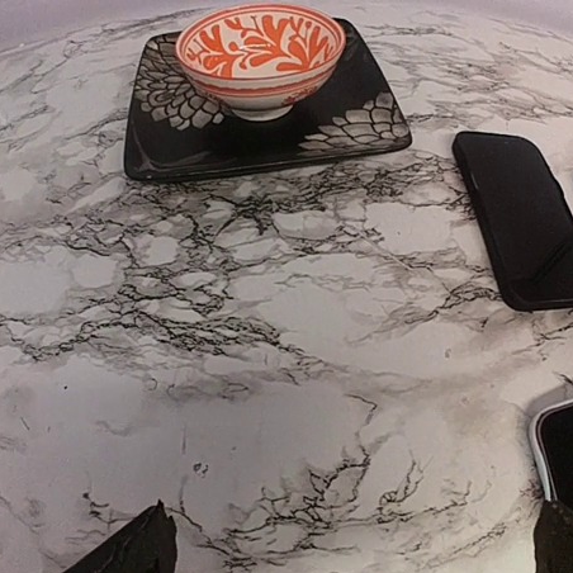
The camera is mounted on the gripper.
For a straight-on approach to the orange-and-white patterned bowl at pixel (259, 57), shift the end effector 7 centimetres left and 15 centimetres up.
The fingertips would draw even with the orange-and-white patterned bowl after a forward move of 28 centimetres.
